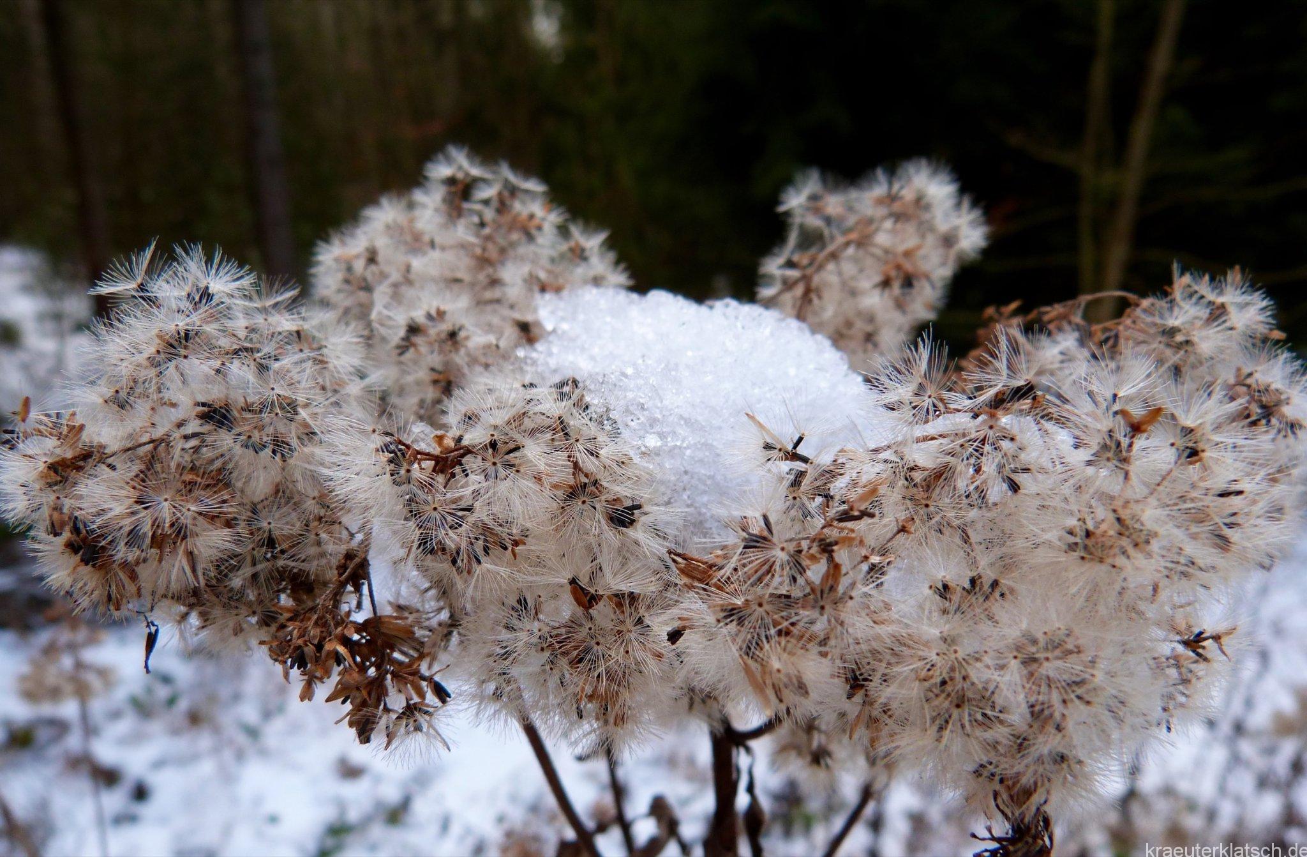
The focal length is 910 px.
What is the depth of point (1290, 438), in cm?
11.3
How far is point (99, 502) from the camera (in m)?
0.096
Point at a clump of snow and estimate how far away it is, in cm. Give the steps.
Pixel: (699, 385)
Edges: (519, 351), (875, 435)
Size in pixels = sqrt((875 - 519)^2 + (435 - 351)^2) = 366 px
Real size ≈ 4.6 cm
Distance = focal length * real size / size in pixels = 910 * 4.6 / 366 = 11.4 cm
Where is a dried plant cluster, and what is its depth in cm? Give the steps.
Pixel: (454, 276)
Edges: (362, 326), (566, 216)
Size in pixels = sqrt((566 - 362)^2 + (326 - 216)^2) = 232 px
Real size ≈ 3.7 cm
Distance = focal length * real size / size in pixels = 910 * 3.7 / 232 = 14.5 cm
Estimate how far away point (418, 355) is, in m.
0.127
